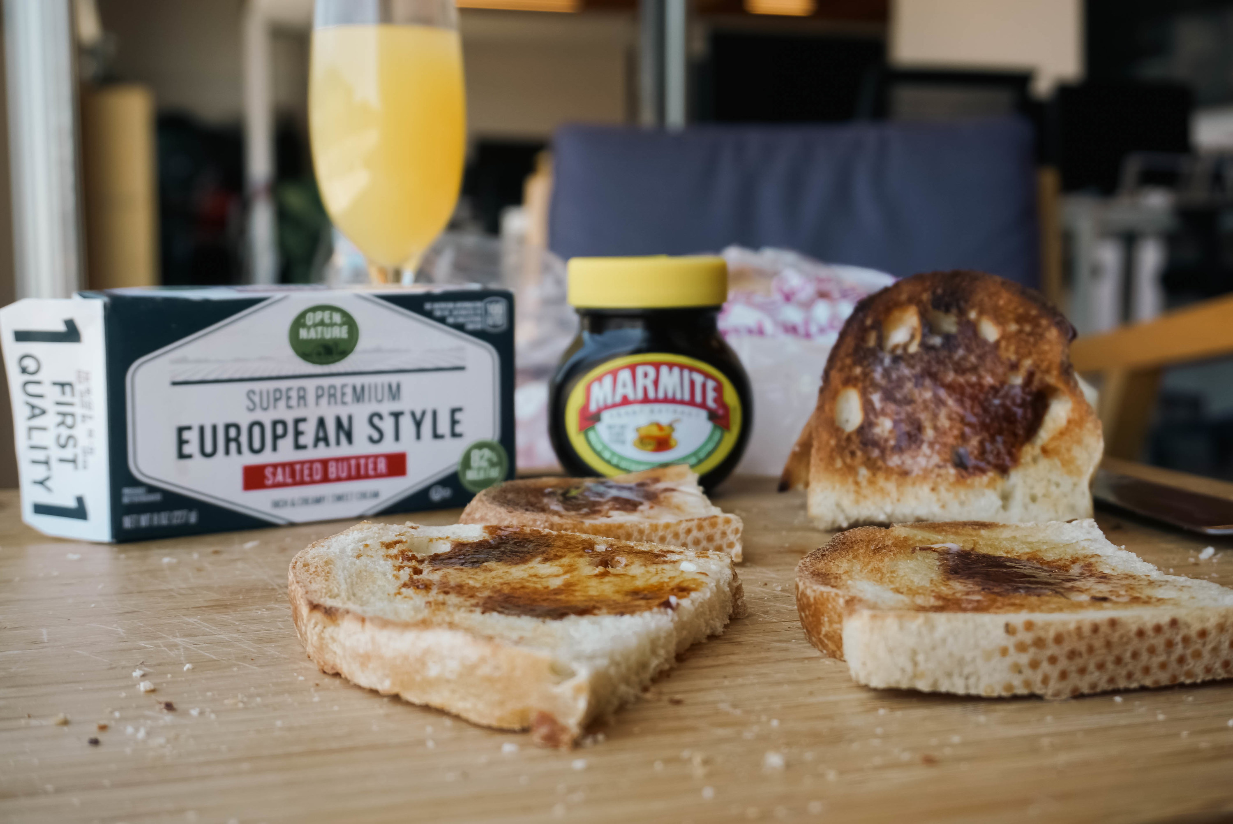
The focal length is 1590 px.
how wide the glass jar @ (650, 370) is, in meters? No need to be exact. Digits only.

0.07

What is the longest measurement of the yellow plastic lid @ (647, 281), in meters? No need to be exact. Digits only.

0.05

how far away is the yellow plastic lid @ (647, 281) from the camera in this shot
Give it in meters. No need to be exact. Digits only.

0.50

How far into the scene is the glass jar @ (650, 370), counting from the camera, in meters? No need to be exact. Digits only.

0.51

How far apart are the glass jar @ (650, 370) and the yellow plastic lid @ (647, 281) in real space, point to point, in meters? No need to be exact. Digits only.

0.03

